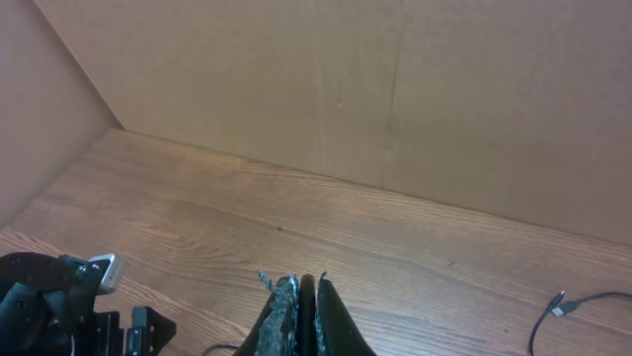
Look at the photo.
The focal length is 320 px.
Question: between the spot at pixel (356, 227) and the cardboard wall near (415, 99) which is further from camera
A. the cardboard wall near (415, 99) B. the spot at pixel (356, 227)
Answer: B

